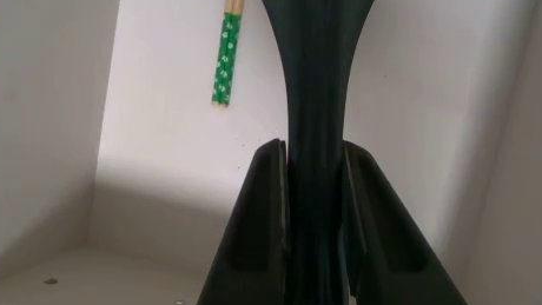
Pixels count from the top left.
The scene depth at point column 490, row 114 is 31 cm.
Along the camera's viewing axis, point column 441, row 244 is 33 cm out.
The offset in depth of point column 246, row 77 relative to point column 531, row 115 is 6 cm.
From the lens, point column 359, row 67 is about 32 cm away.
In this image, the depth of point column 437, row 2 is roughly 31 cm.
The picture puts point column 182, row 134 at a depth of 34 cm.
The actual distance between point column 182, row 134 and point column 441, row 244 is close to 24 cm.
